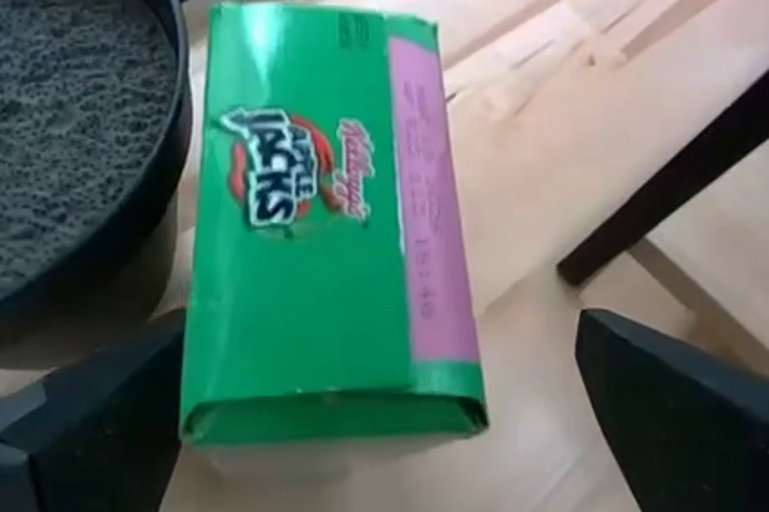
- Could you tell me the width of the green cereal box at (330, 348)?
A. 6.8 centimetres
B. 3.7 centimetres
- B. 3.7 centimetres
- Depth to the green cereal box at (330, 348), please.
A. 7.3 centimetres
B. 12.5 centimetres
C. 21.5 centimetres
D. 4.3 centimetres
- A. 7.3 centimetres
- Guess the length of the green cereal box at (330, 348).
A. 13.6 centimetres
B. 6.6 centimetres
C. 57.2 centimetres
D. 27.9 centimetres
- B. 6.6 centimetres
